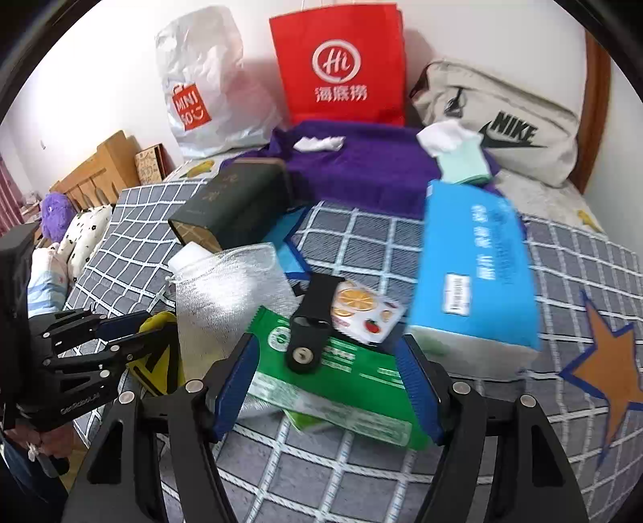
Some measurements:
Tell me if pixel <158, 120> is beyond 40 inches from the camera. no
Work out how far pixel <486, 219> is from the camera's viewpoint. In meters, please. 0.160 meters
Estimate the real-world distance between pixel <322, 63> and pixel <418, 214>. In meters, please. 0.332 meters
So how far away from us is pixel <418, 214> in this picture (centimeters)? 24.7 centimeters
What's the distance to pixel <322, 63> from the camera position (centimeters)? 31.9 centimeters
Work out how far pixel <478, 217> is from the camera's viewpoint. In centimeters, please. 16.3 centimeters
